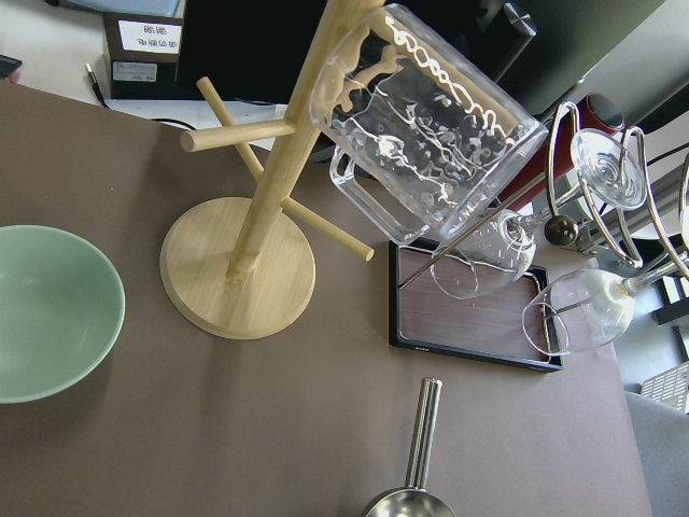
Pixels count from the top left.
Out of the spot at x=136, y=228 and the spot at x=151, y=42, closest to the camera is the spot at x=136, y=228.
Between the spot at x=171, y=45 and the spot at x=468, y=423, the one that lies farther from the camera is the spot at x=171, y=45.
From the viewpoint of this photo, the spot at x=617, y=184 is 35.9 centimeters away.
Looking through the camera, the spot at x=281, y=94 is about 56.5 centimeters away.
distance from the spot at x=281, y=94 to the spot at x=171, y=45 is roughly 18.4 centimeters
